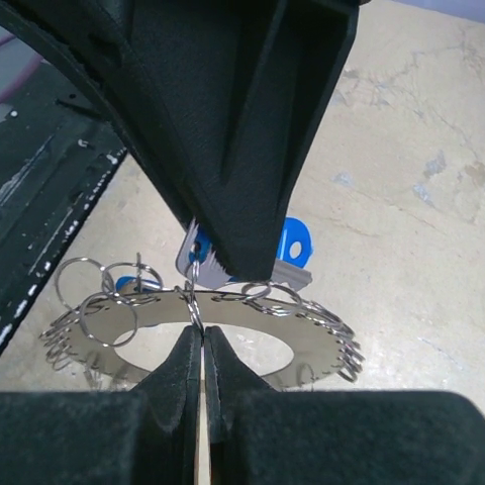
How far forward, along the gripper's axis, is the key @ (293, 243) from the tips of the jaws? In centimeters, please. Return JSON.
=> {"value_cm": 2.0}
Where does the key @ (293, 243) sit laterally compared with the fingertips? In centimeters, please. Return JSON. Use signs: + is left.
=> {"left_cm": -3.0}
